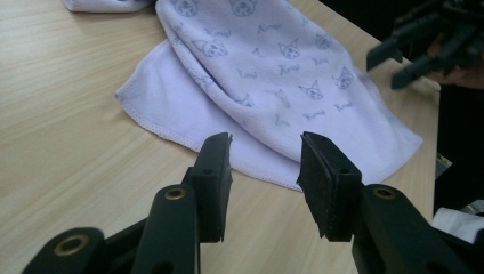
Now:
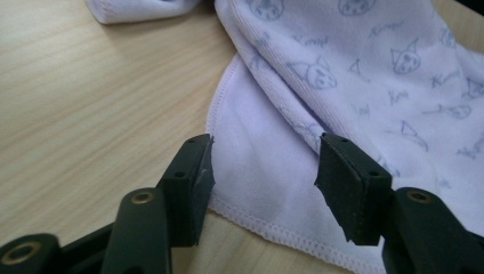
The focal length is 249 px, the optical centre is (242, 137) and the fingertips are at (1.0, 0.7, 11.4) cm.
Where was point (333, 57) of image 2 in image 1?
[235, 45]
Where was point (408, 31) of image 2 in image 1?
[287, 31]
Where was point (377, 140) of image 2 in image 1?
[253, 94]
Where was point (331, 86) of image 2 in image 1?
[220, 55]
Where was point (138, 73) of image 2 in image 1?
[94, 43]
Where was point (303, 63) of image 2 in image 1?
[202, 41]
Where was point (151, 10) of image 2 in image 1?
[107, 5]
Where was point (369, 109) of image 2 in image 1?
[256, 75]
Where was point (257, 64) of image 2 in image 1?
[176, 41]
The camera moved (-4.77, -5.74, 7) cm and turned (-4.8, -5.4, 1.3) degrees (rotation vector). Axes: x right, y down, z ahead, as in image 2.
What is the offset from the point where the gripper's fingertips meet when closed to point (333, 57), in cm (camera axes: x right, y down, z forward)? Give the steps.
Same point in image 1: (235, 45)
Lens distortion: small
Without the rotation = (235, 45) rotated by (4.8, 5.4, -1.3) degrees = (256, 20)
Shift in x = 256 - 333 = -77 px
Pixels from centre = 256 - 242 = 14 px
Depth = (focal length * move right - pixels from centre * move ahead) / shift = (249 * (-4.77) - 14 * 7) / (-77) = (-1187.73 - 98) / (-77) = -1285.73 / (-77) = 16.7 cm
Right of the camera = (x - centre x) * depth / focal length = (333 - 242) * 16.7 / 249 = 6.1 cm
Down from the camera = (y - centre y) * depth / focal length = (57 - 137) * 16.7 / 249 = -5.4 cm
From the fingertips = (right, down, depth) - fingertips = (6.1, -5.4, 16.7) - (1.0, 0.7, 11.4) = (5.1, -6.1, 5.3) cm
Is that point where the fingertips would close? no
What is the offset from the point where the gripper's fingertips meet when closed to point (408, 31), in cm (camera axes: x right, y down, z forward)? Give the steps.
Same point in image 1: (287, 31)
Lens distortion: small
Without the rotation = (287, 31) rotated by (4.8, 5.4, -1.3) degrees = (311, 1)
Shift in x = 311 - 408 = -97 px
Pixels from centre = 311 - 242 = 69 px
Depth = (focal length * move right - pixels from centre * move ahead) / shift = (249 * (-4.77) - 69 * 7) / (-97) = (-1187.73 - 483) / (-97) = -1670.73 / (-97) = 17.2 cm
Right of the camera: about 11.6 cm
Down from the camera: about -7.4 cm
From the fingertips = (right, down, depth) - fingertips = (11.6, -7.4, 17.2) - (1.0, 0.7, 11.4) = (10.6, -8.1, 5.8) cm
Is that point where the fingertips would close? no
